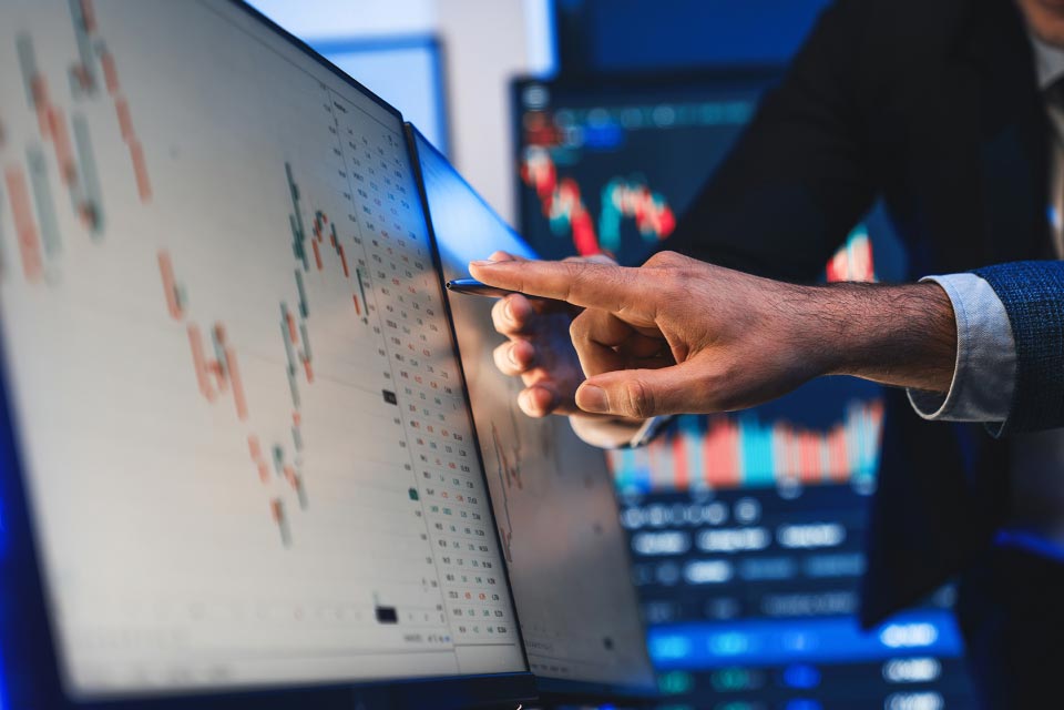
Question: What gripper opening do I need for the white shirt cuff located at (974, 356)?
Answer: ~7.0cm

